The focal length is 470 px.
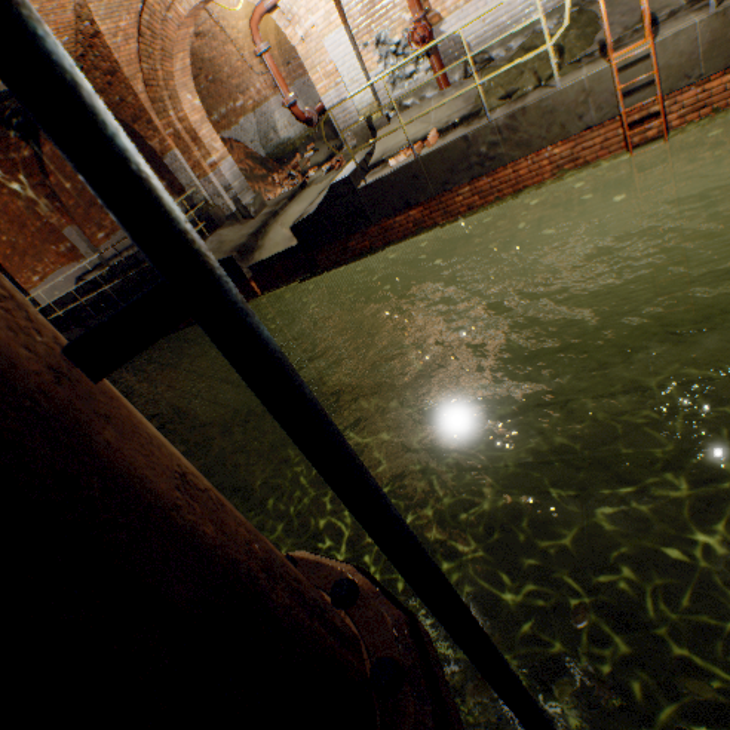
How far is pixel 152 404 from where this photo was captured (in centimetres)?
1534

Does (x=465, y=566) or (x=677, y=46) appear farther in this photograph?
(x=465, y=566)

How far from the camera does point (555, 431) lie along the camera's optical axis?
29.0 ft

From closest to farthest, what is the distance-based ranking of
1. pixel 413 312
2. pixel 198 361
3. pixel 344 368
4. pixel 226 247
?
1. pixel 413 312
2. pixel 226 247
3. pixel 344 368
4. pixel 198 361

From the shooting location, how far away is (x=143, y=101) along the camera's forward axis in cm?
1094

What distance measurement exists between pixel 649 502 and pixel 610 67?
6163 mm

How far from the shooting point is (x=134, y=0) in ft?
31.7

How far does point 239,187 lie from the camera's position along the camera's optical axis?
12353mm

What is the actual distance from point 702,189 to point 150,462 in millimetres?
8904

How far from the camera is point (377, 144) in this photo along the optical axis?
9859 millimetres

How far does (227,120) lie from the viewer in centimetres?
1637

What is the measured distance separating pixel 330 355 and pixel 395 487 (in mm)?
3796

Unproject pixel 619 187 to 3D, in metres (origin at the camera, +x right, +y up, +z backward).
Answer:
(3.91, 2.70, -7.67)

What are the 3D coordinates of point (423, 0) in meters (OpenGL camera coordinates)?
(1.00, 6.31, -8.75)

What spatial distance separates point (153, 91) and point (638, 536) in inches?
511

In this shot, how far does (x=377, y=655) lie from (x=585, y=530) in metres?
7.33

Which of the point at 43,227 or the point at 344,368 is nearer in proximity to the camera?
the point at 344,368

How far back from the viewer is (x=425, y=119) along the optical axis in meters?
9.33

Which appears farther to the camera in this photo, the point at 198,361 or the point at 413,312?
the point at 198,361

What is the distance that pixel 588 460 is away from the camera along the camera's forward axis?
8.20 metres

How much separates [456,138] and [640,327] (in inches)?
183

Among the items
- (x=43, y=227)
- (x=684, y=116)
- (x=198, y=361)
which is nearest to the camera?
(x=684, y=116)

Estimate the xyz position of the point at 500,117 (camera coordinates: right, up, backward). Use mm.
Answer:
(2017, 3672, -7461)
